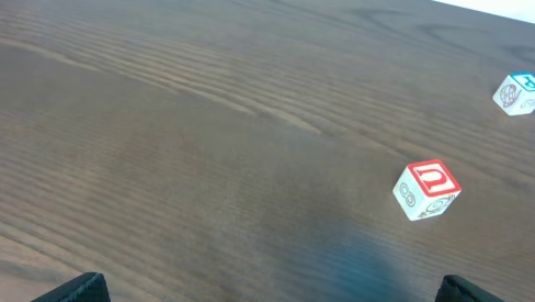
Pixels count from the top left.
<question>Could you estimate how far the block at x=428, y=188 is from the camera?</question>
<answer>about 24.9 centimetres</answer>
<question>What's the minimum gripper opening that fits around the block at x=428, y=188?</question>
<answer>about 4.1 centimetres</answer>
